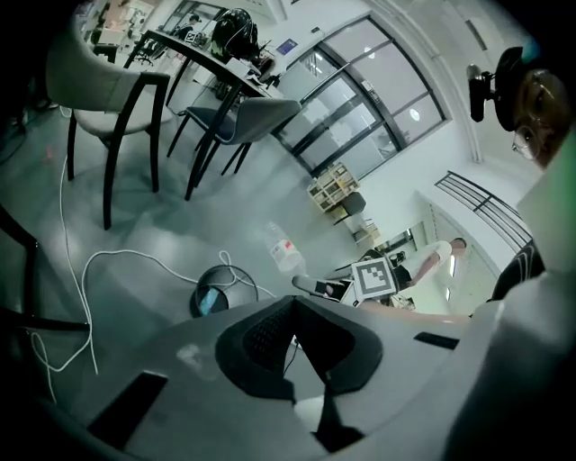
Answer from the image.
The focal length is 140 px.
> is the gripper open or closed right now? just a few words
it looks partly open
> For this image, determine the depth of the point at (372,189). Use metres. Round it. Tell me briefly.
Approximately 3.3 m.
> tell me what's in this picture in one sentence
a tilted fisheye view of a bright office-like room with chairs, a dark table, a white cable on the grey floor, big windows and people off to the right, with black gripper fingers at the bottom.
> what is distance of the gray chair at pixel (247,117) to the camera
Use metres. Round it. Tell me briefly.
0.5 m.
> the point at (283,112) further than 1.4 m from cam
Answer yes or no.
no
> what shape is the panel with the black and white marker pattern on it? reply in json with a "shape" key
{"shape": "square"}
